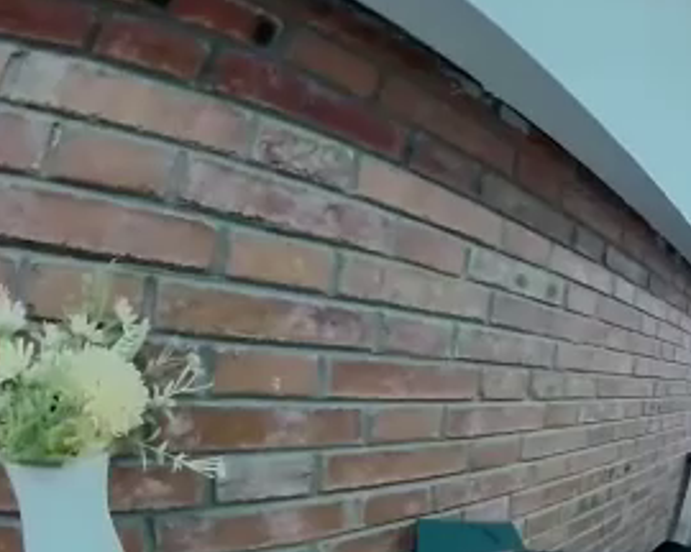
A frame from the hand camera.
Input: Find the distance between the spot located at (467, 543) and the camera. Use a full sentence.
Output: The depth of the spot located at (467, 543) is 42.2 centimetres.
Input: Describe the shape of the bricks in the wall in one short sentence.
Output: The bricks are rectangular, and most are longer than they are tall.
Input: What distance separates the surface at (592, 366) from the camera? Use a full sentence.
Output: Seen from the camera, the surface at (592, 366) lies at a depth of 68.1 centimetres.
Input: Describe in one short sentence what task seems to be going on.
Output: No clear task is visible; the camera is just facing a brick wall with a vase of flowers nearby.
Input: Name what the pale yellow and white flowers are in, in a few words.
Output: A white vase
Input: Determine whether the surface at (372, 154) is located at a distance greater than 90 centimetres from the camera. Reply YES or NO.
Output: NO.
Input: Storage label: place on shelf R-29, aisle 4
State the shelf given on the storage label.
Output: Shelf R-29
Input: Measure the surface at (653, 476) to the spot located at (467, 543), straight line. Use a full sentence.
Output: The real-world distance between the surface at (653, 476) and the spot located at (467, 543) is approximately 98.2 centimetres.
